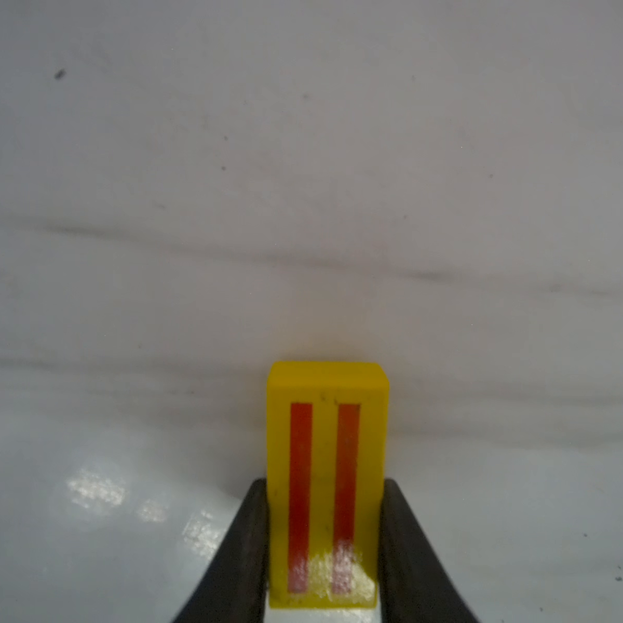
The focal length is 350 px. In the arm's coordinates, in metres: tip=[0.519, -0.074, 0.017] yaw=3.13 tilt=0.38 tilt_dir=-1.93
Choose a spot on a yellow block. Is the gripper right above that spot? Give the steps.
Yellow block: at (326, 432)
Where the gripper would land: (325, 501)
Gap right in the image: about -0.001 m
Gap up in the image: about 0.025 m
Image right, in the arm's axes = (cos(yaw), sin(yaw)) = (cos(3.13), sin(3.13)) = (-1.000, 0.012)
Image up, in the arm's axes = (-sin(yaw), cos(yaw)) = (-0.012, -1.000)
Move = gap right * image right + gap up * image up = -0.001 * (-1.000, 0.012) + 0.025 * (-0.012, -1.000) = (0.001, -0.025) m
Goal = tip + move = (0.519, -0.074) + (0.001, -0.025) = (0.520, -0.099) m
Distance to move = sqrt(0.001^2 + (-0.025)^2) = 0.025 m
Lined up (within 0.02 m)? 0.025 >= 0.02, so no
